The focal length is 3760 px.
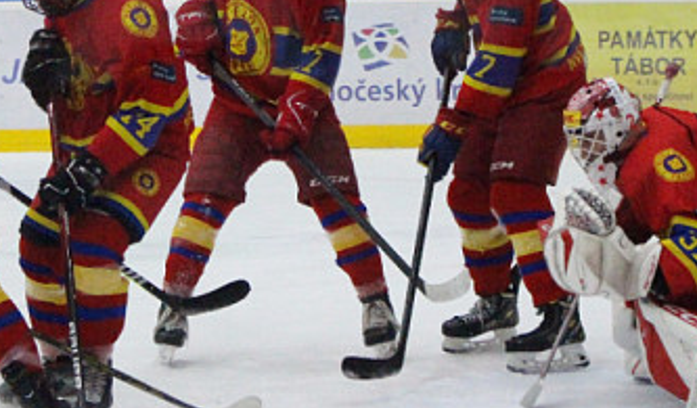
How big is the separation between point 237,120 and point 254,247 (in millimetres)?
3056

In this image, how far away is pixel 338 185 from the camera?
8.85 metres

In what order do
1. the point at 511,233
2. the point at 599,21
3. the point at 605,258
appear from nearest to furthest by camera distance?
the point at 605,258 < the point at 511,233 < the point at 599,21

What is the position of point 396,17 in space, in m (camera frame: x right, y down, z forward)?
(0.21, -0.82, 16.66)

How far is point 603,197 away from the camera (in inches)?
288

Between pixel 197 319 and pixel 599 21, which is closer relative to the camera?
pixel 197 319

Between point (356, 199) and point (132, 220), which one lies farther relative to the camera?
point (356, 199)

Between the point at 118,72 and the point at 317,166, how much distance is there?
153 cm

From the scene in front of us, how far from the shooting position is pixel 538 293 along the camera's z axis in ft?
27.9

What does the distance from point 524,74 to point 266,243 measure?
145 inches

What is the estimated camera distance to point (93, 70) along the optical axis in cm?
755

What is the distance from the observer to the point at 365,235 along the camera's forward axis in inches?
350

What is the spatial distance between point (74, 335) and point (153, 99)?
57 centimetres

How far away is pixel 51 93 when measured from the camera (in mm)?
7491

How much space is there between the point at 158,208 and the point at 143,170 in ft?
0.30

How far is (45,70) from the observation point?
7.39 m

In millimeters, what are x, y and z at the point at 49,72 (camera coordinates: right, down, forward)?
(-589, -260, 7393)

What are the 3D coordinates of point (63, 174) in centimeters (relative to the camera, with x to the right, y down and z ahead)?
(-54, -6, 712)

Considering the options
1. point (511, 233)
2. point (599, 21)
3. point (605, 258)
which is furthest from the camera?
point (599, 21)

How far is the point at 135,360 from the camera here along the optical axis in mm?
8839

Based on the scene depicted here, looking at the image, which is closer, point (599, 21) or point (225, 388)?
point (225, 388)

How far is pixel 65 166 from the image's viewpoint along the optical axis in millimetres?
7338

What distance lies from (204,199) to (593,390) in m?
1.30
